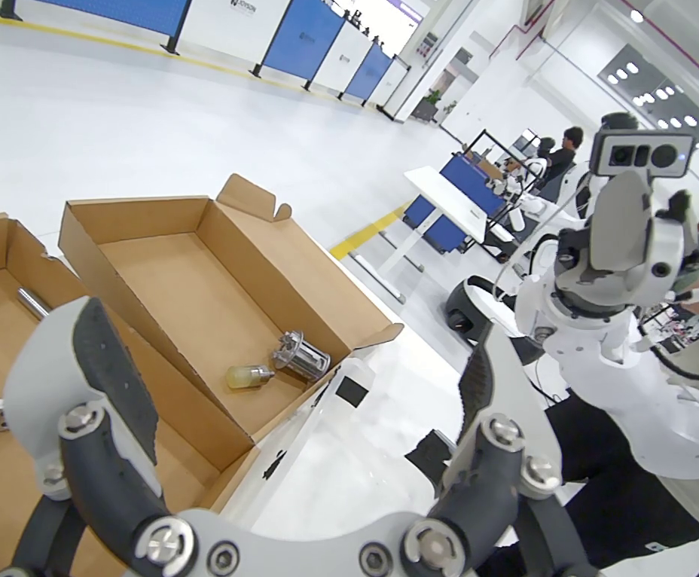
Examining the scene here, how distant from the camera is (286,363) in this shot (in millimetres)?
441

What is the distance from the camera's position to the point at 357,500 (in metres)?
0.397

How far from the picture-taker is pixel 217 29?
336.9cm

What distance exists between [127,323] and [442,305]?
105.59 inches

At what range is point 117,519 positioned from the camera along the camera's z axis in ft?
0.193

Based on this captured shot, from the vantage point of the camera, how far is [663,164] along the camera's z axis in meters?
0.302

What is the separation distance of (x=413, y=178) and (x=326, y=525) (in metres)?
2.069

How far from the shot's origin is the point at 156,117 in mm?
2126

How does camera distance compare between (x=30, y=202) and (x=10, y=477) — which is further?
(x=30, y=202)

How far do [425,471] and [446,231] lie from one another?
135.54 inches

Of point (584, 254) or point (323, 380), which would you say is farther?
point (323, 380)

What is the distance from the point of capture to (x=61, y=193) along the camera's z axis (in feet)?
4.135

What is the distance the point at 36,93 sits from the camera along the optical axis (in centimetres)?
156.7

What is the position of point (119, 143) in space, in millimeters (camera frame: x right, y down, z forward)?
(-1164, -747, 1707)

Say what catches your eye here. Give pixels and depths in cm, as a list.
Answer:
- finned cylinder (299, 354): 44.1 cm
- yellowish capsule (247, 375): 39.2 cm

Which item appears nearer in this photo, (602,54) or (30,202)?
(30,202)

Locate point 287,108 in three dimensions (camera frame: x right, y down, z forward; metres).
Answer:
(-0.692, -2.020, 4.059)

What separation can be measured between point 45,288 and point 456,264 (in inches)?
147.48
